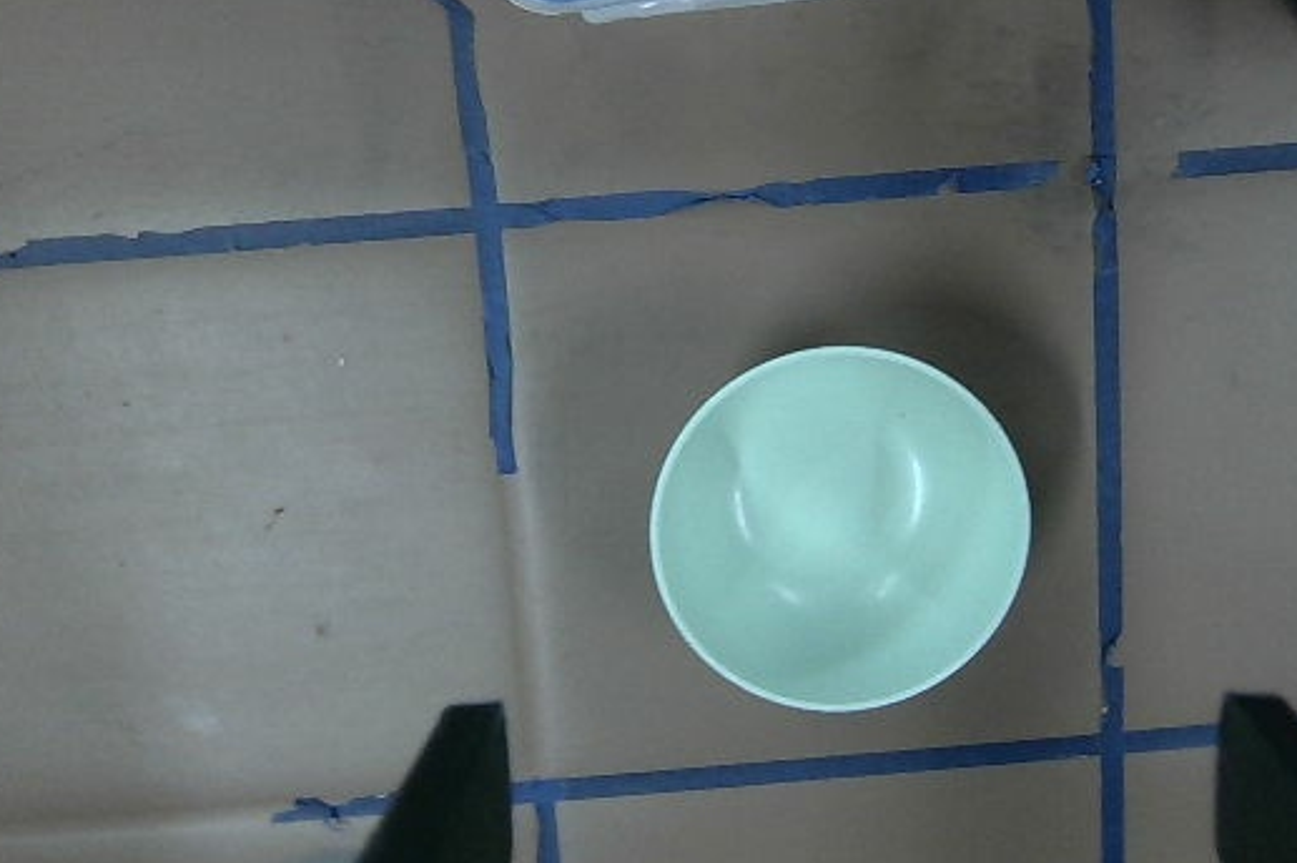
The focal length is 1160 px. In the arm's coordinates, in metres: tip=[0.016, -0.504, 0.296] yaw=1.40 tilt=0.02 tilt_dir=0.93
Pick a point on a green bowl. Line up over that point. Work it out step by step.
Green bowl: at (841, 530)
Spot straight below the gripper: (792, 385)
Error right in the image ~ 0.020 m
Error up in the image ~ -0.062 m
Image right, in the arm's axes = (cos(yaw), sin(yaw)) = (cos(1.40), sin(1.40)) = (0.170, 0.985)
Image up, in the arm's axes = (-sin(yaw), cos(yaw)) = (-0.985, 0.170)
Move = error right * image right + error up * image up = 0.020 * (0.170, 0.985) + (-0.062) * (-0.985, 0.170) = (0.064, 0.009) m
Target = tip + move = (0.016, -0.504) + (0.064, 0.009) = (0.080, -0.495) m
Length of the move = sqrt(0.064**2 + 0.009**2) = 0.065 m
Lined up already (within 0.02 m)? 0.065 >= 0.02, so no
